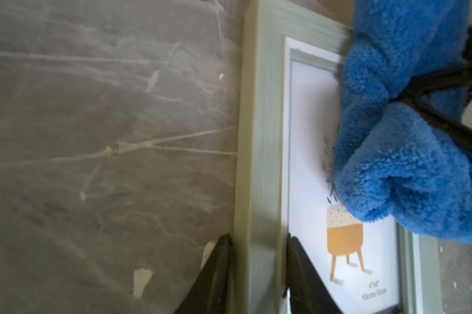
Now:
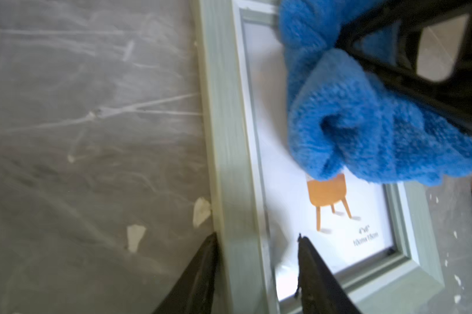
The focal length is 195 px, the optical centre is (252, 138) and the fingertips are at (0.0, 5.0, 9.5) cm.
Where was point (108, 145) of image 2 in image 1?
[122, 182]
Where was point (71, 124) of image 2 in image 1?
[86, 158]
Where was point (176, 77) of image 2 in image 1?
[197, 112]
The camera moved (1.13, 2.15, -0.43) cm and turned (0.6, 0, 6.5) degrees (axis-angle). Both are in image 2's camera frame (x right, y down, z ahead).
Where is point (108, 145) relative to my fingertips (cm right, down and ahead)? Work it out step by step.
Same point in image 1: (122, 182)
Lens distortion: small
Corrected for the turn = (122, 182) rotated by (-0.6, 0, -6.5) degrees = (128, 199)
Disparity in y = 199 - 145 = 54 px
Pixels from centre = 199 - 138 = 61 px
Depth = (focal length * move down - pixels from centre * move ahead) / disparity = (195 * 2.15 - 61 * (-0.43)) / 54 = (419.25 - (-26.23)) / 54 = 445.48 / 54 = 8.2 cm
Right of the camera = (x - centre x) * depth / focal length = (108 - 252) * 8.2 / 195 = -6.1 cm
Down from the camera = (y - centre y) * depth / focal length = (145 - 138) * 8.2 / 195 = 0.3 cm
Offset = (right, down, depth) - fingertips = (-6.1, 0.3, 8.2) - (0.0, 5.0, 9.5) = (-6.1, -4.7, -1.3) cm
Between the fingers? no
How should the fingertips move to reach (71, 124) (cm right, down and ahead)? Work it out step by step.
Same point in image 1: (86, 158)
Lens distortion: small
Corrected for the turn = (86, 158) rotated by (-0.6, 0, -6.5) degrees = (89, 179)
Disparity in y = 179 - 124 = 55 px
Pixels from centre = 179 - 138 = 41 px
Depth = (focal length * move down - pixels from centre * move ahead) / disparity = (195 * 2.15 - 41 * (-0.43)) / 55 = (419.25 - (-17.63)) / 55 = 436.88 / 55 = 7.9 cm
Right of the camera = (x - centre x) * depth / focal length = (71 - 252) * 7.9 / 195 = -7.3 cm
Down from the camera = (y - centre y) * depth / focal length = (124 - 138) * 7.9 / 195 = -0.6 cm
Offset = (right, down, depth) - fingertips = (-7.3, -0.6, 7.9) - (0.0, 5.0, 9.5) = (-7.3, -5.6, -1.6) cm
Between the fingers? no
